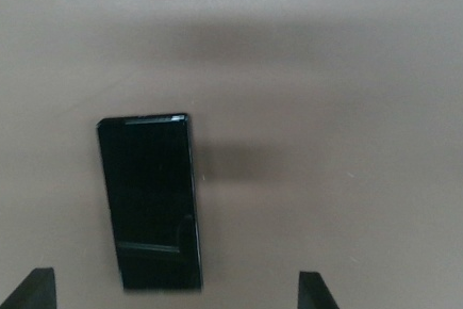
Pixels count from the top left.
Input: how wide is the slim glossy black rectangular smartphone @ (145, 149), more than 3.4 cm?
(A) No (B) Yes
Output: B
Input: Find the depth of the slim glossy black rectangular smartphone @ (145, 149).
(A) 70 cm (B) 32 cm (C) 104 cm (D) 47 cm
Output: B
